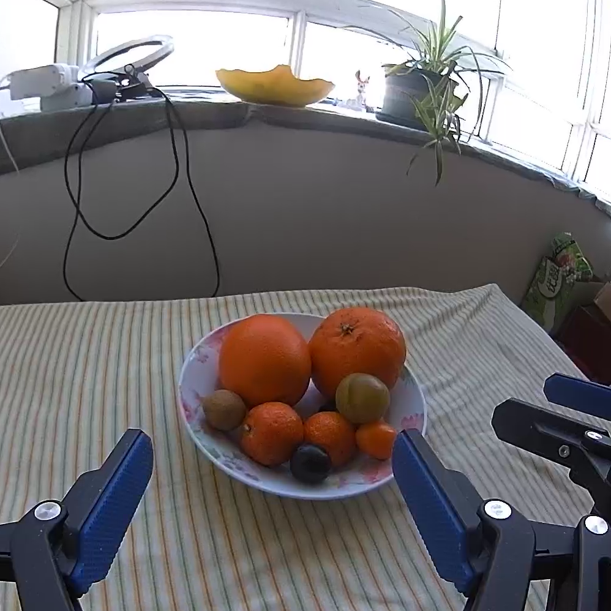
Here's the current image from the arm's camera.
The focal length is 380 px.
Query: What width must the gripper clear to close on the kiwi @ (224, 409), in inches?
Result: Approximately 1.0 in.
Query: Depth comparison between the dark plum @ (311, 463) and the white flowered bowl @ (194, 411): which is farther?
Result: The white flowered bowl.
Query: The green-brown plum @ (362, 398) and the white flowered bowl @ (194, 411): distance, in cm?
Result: Approximately 10.6 cm.
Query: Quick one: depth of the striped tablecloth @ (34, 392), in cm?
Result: Approximately 26.0 cm.
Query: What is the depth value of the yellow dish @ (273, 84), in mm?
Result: Approximately 435 mm.
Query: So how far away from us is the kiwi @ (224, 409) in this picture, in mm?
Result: Approximately 226 mm.
